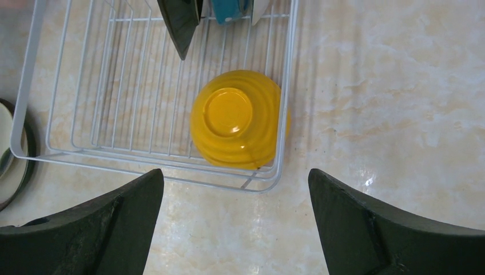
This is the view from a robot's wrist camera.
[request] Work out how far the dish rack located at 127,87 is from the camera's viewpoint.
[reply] Estimated at 0.384 meters.
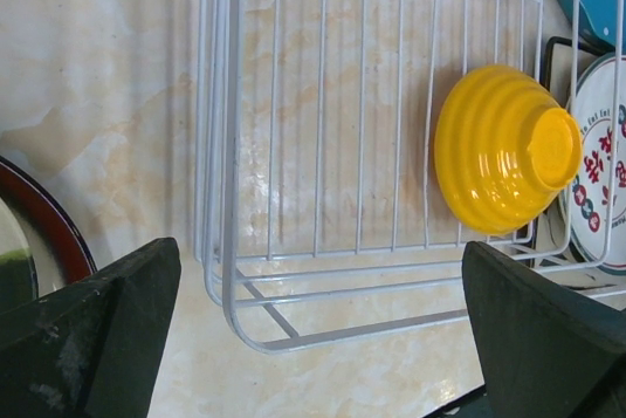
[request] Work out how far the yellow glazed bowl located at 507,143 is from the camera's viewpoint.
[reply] Estimated at 0.321 meters.
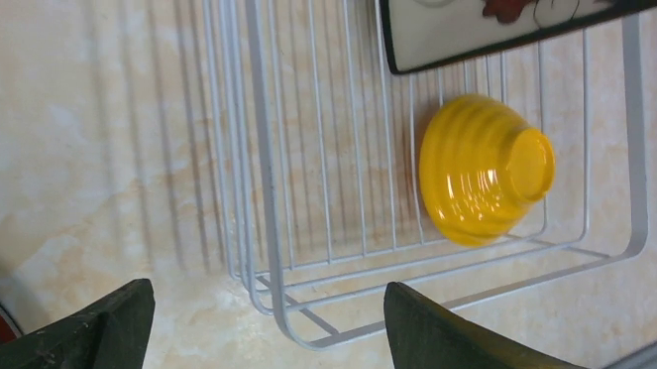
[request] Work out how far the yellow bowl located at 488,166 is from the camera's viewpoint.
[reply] Estimated at 0.308 meters.
